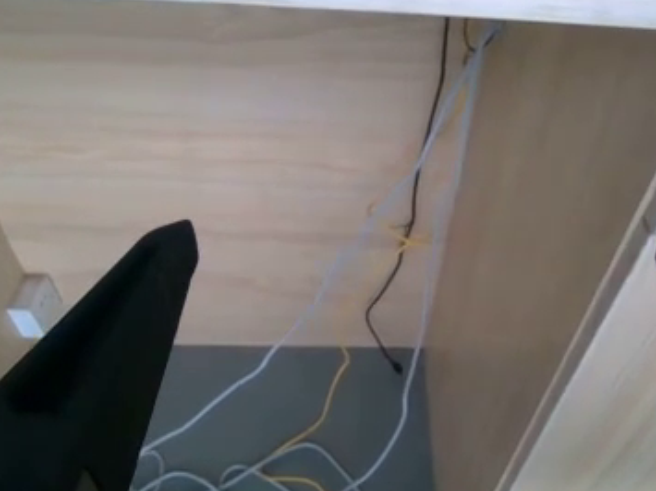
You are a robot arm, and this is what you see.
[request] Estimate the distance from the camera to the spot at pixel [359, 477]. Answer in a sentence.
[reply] In this image, the depth of the spot at pixel [359, 477] is roughly 102.7 cm.
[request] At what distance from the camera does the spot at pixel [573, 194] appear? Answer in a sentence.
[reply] The spot at pixel [573, 194] is at a depth of 46.4 cm.
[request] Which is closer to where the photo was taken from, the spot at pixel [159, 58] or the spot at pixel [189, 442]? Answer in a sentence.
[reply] Between the spot at pixel [189, 442] and the spot at pixel [159, 58], the nearer to the camera turns out to be the spot at pixel [159, 58].
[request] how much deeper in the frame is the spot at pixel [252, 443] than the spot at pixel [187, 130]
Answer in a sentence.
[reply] Along the optical axis, the spot at pixel [252, 443] is offset behind the spot at pixel [187, 130] by 19.9 cm.
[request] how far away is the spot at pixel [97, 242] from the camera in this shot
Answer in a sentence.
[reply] The spot at pixel [97, 242] is at a depth of 103.5 cm.
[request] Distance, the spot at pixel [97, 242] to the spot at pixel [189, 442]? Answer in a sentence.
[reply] The 3D distance between the spot at pixel [97, 242] and the spot at pixel [189, 442] comes to 37.6 cm.
